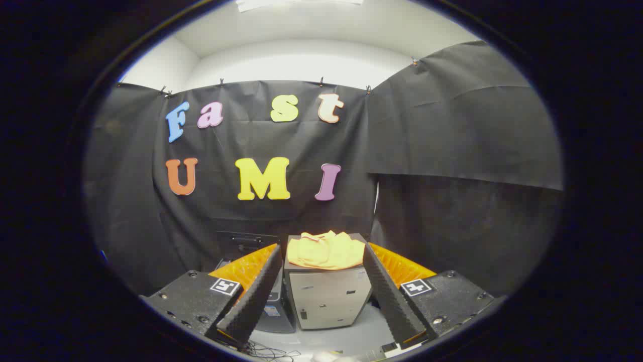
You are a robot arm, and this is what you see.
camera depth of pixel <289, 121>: 101.1cm
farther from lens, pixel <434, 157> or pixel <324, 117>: pixel <324, 117>
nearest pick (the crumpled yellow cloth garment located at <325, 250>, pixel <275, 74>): the crumpled yellow cloth garment located at <325, 250>
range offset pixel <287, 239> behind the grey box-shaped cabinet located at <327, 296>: 56.4cm
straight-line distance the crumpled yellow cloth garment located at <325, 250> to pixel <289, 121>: 92.4cm
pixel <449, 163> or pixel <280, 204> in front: pixel <449, 163>
